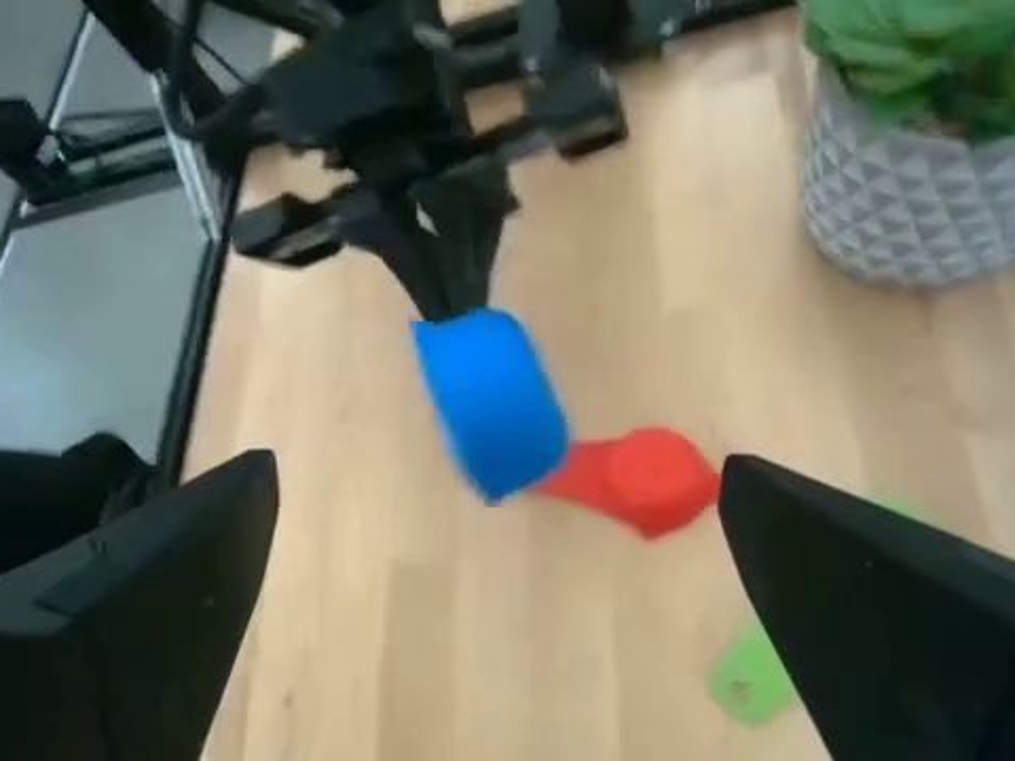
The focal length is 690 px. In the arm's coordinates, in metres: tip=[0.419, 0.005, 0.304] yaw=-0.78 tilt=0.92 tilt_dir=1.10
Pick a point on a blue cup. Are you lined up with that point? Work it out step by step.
Blue cup: at (502, 415)
Where the gripper would land, going straight down: (672, 679)
Offset right in the picture ≈ -0.021 m
Offset up in the picture ≈ 0.054 m
Picture right, in the arm's axes = (cos(yaw), sin(yaw)) = (cos(-0.78), sin(-0.78)) = (0.711, -0.703)
Picture up, in the arm's axes = (-sin(yaw), cos(yaw)) = (0.703, 0.711)
Move = offset right × picture right + offset up × picture up = -0.021 × (0.711, -0.703) + 0.054 × (0.703, 0.711) = (0.023, 0.053) m
Goal = tip + move = (0.419, 0.005) + (0.023, 0.053) = (0.442, 0.058) m
Distance to move = √(0.023² + 0.053²) = 0.058 m
Lined up (within 0.02 m)? 0.058 ≥ 0.02, so no
